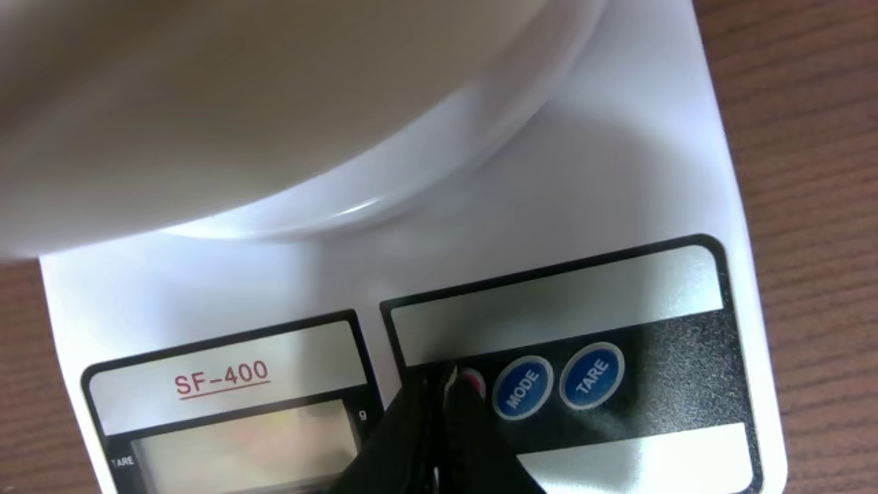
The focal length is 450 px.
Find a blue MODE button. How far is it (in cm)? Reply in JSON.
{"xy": [523, 386], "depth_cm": 9.2}
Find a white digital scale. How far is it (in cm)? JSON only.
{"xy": [559, 276], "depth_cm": 8.8}
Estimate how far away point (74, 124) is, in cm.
9.6
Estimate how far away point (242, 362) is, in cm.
9.8
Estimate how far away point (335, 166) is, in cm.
9.1
